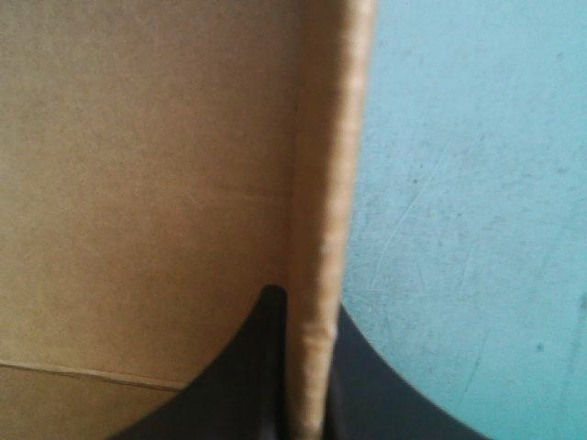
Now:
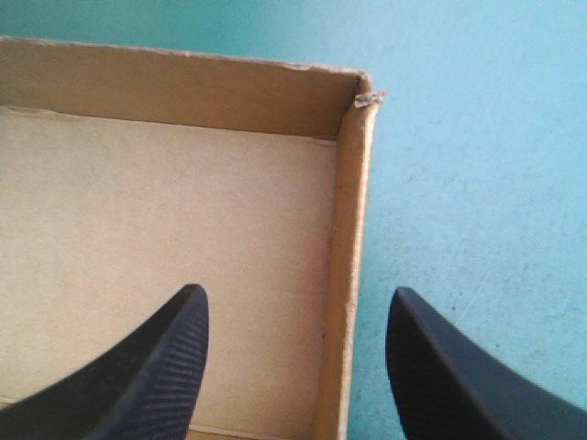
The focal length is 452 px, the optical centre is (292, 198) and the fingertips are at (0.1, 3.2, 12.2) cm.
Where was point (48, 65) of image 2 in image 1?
out of view
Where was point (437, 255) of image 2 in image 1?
[397, 129]
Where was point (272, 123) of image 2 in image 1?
out of view
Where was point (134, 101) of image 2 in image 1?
out of view
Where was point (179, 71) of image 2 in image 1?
out of view
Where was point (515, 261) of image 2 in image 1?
[471, 132]
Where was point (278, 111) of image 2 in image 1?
out of view
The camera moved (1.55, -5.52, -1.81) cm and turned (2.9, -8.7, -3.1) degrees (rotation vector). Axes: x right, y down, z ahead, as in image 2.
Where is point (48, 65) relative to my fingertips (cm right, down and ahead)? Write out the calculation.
Same point in image 1: out of view, so can't triangulate
Depth: about 20.9 cm
Right of the camera = (x - centre x) * depth / focal length = (48 - 292) * 20.9 / 452 = -11.3 cm
Down from the camera = (y - centre y) * depth / focal length = (65 - 198) * 20.9 / 452 = -6.1 cm
From the fingertips = (right, down, depth) - fingertips = (-11.3, -6.1, 20.9) - (0.1, 3.2, 12.2) = (-11.4, -9.3, 8.7) cm
Between the fingers? no
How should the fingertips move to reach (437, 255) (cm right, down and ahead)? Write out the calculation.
Same point in image 1: (397, 129)
Lens distortion: small
Corrected for the turn = (397, 129) rotated by (-2.9, 8.7, 3.1) degrees = (475, 157)
Shift in y = 157 - 255 = -98 px
Pixels from centre = 157 - 198 = -41 px
Depth = (focal length * move down - pixels from centre * move ahead) / shift = (452 * (-5.52) - (-41) * (-1.81)) / (-98) = (-2495.04 - 74.21) / (-98) = -2569.25 / (-98) = 26.2 cm
Right of the camera = (x - centre x) * depth / focal length = (437 - 292) * 26.2 / 452 = 8.4 cm
Down from the camera = (y - centre y) * depth / focal length = (255 - 198) * 26.2 / 452 = 3.3 cm
From the fingertips = (right, down, depth) - fingertips = (8.4, 3.3, 26.2) - (0.1, 3.2, 12.2) = (8.3, 0.1, 14.0) cm
Between the fingers? no
